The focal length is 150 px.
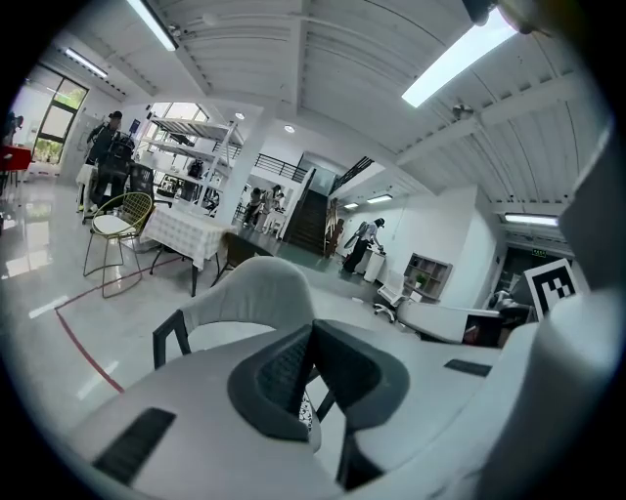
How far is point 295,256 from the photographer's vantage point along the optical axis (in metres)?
3.09

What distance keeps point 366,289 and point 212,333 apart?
8.442 ft

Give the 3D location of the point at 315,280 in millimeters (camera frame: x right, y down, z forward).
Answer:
(63, 590, 2594)

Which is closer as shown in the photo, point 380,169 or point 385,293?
point 385,293

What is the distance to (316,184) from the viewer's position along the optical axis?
825.9 cm

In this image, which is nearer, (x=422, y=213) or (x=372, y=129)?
(x=372, y=129)

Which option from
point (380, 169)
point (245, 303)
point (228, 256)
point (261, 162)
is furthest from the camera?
point (261, 162)

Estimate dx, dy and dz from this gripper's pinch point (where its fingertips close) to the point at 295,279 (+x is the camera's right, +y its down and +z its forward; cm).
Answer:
(-6.7, 6.5, 42.6)

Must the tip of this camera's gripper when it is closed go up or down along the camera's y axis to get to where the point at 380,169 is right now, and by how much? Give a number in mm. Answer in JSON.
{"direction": "up", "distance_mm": 1697}

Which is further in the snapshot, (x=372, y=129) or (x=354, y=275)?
(x=354, y=275)

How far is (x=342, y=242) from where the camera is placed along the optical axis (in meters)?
6.13

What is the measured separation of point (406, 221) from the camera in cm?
329.6

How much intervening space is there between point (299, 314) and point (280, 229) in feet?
12.83

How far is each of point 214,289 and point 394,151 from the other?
123.80 inches

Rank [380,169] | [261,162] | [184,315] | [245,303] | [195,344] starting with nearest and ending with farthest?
[184,315]
[245,303]
[195,344]
[380,169]
[261,162]

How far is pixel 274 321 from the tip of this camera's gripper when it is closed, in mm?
493

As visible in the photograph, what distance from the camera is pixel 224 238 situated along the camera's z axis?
124.1 cm

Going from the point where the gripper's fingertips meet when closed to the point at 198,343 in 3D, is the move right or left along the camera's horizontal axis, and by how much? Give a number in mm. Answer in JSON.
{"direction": "left", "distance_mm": 737}

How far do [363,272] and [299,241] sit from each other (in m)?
2.19

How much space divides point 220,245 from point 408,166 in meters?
3.18

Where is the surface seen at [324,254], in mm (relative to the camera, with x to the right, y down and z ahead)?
(390, 208, 4640)

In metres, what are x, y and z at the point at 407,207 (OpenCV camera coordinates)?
(2.490, -1.057, 3.391)

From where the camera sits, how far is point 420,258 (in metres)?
2.50

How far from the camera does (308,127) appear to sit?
2.13 m

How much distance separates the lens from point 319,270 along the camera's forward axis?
2754 millimetres

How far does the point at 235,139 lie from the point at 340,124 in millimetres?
1733

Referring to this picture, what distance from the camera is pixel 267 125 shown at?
1.95 metres
